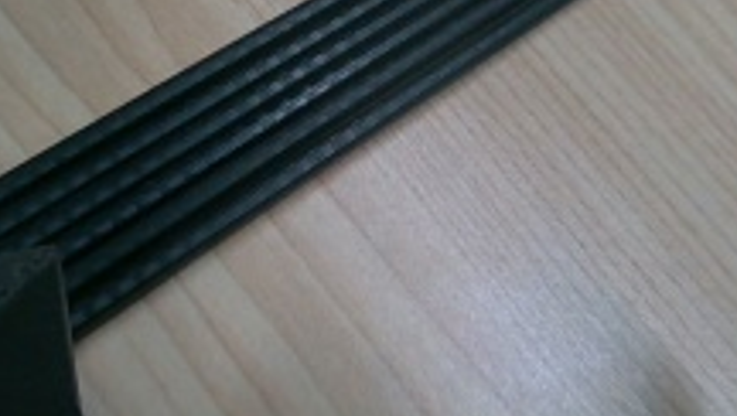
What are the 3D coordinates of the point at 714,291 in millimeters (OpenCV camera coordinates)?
(58, 14, 124)

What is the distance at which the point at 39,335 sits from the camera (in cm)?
7.6

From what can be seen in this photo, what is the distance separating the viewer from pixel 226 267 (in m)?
0.13

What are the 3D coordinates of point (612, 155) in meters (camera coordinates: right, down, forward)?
(0.044, -0.010, 0.135)

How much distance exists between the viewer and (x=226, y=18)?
0.15 meters

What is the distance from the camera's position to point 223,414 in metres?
0.12

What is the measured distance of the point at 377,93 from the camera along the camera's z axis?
13.9cm

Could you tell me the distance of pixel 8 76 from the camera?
5.82 inches

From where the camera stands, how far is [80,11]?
0.504 ft

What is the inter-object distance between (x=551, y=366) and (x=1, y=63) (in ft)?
0.40

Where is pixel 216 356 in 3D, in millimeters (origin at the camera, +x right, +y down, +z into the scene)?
(-25, 25, 123)

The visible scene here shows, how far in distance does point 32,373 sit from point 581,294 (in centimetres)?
8.6

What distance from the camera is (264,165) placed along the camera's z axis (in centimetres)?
13.3

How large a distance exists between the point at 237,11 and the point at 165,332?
67 millimetres

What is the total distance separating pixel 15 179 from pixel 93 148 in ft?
0.05

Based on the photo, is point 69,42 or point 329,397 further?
point 69,42

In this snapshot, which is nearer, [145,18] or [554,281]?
[554,281]

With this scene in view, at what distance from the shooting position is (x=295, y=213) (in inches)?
5.23

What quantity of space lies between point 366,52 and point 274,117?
0.88 inches

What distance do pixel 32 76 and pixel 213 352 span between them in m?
0.07

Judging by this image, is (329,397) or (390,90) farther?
(390,90)
